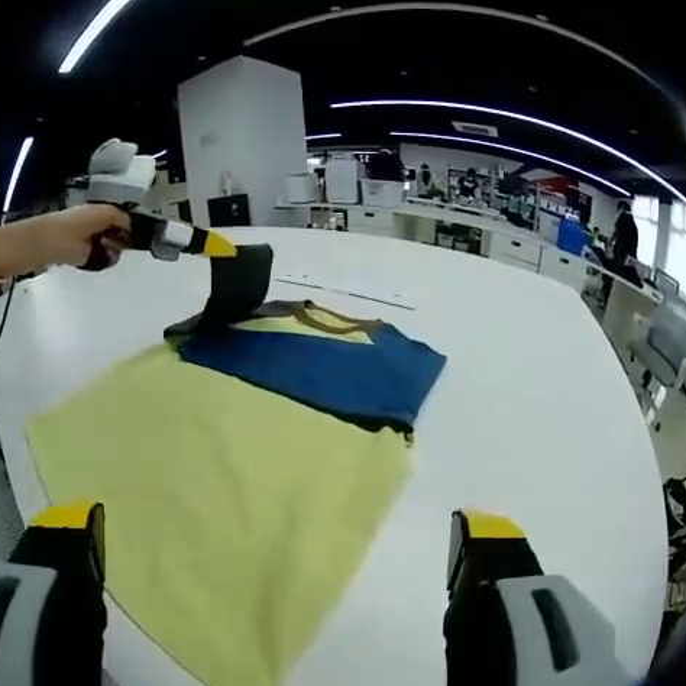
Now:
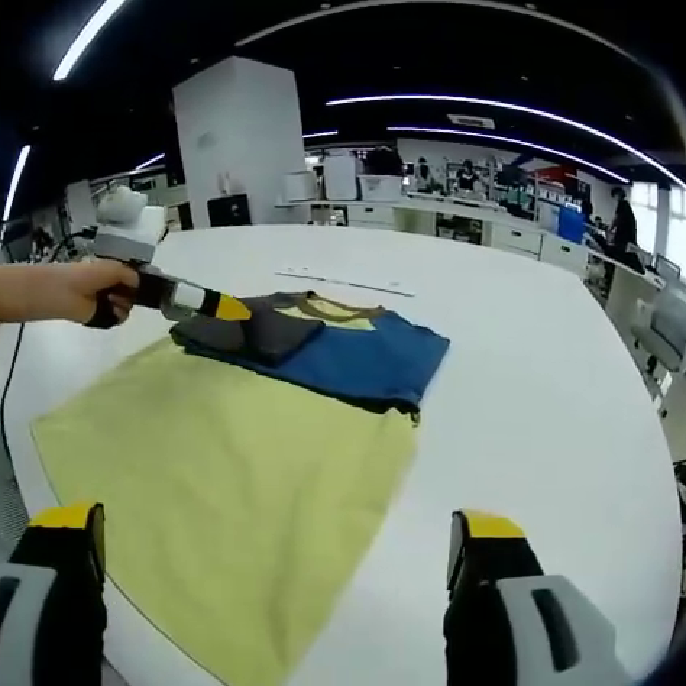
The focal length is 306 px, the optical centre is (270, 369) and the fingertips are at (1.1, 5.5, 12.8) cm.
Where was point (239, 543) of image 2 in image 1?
[230, 555]
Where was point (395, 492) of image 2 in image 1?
[386, 514]
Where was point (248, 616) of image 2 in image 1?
[238, 627]
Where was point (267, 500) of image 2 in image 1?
[259, 513]
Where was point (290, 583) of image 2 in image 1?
[280, 598]
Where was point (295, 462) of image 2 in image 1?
[288, 478]
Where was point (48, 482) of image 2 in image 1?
[42, 487]
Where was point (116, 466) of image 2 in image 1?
[111, 471]
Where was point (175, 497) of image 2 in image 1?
[168, 506]
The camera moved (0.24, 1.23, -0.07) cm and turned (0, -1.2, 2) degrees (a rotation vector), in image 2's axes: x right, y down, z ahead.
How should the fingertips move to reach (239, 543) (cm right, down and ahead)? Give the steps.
Same point in image 1: (230, 555)
Lens distortion: too large to triangulate
Depth ≈ 17.2 cm
Right of the camera ≈ -2.0 cm
Down from the camera ≈ 11.1 cm
From the fingertips = (right, down, depth) - fingertips = (-2.0, 11.1, 17.2) - (1.1, 5.5, 12.8) = (-3.1, 5.6, 4.4) cm
Between the fingers? no
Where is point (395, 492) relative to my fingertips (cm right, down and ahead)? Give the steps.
Same point in image 1: (386, 514)
Lens distortion: too large to triangulate
Depth ≈ 18.8 cm
Right of the camera ≈ 8.7 cm
Down from the camera ≈ 8.5 cm
From the fingertips = (right, down, depth) - fingertips = (8.7, 8.5, 18.8) - (1.1, 5.5, 12.8) = (7.6, 3.0, 6.0) cm
Between the fingers? no
